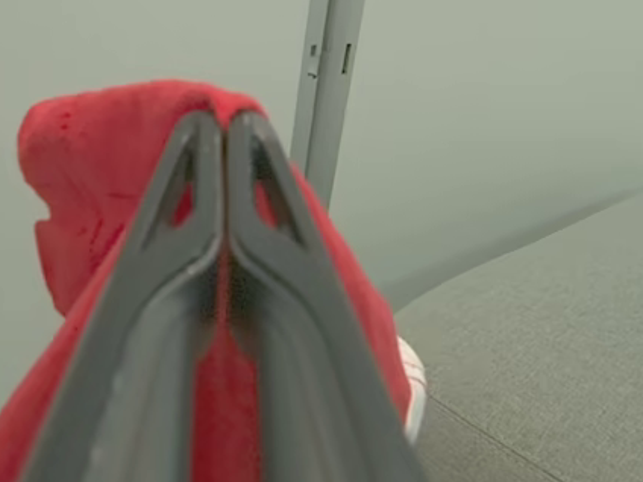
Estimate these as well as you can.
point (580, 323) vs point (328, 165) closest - Point (580, 323)
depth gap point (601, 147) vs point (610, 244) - 23 in
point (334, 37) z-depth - 32 in
